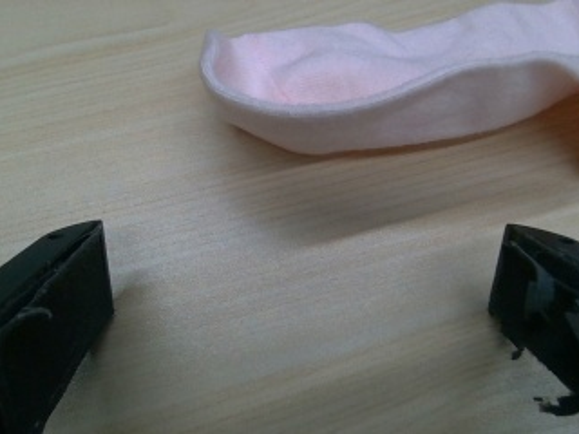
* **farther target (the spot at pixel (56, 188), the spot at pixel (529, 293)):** the spot at pixel (56, 188)
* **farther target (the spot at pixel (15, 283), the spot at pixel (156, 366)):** the spot at pixel (156, 366)
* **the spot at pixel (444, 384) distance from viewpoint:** 9 cm
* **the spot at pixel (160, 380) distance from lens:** 9 cm
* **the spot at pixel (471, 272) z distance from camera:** 10 cm
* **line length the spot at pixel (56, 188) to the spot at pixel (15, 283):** 6 cm
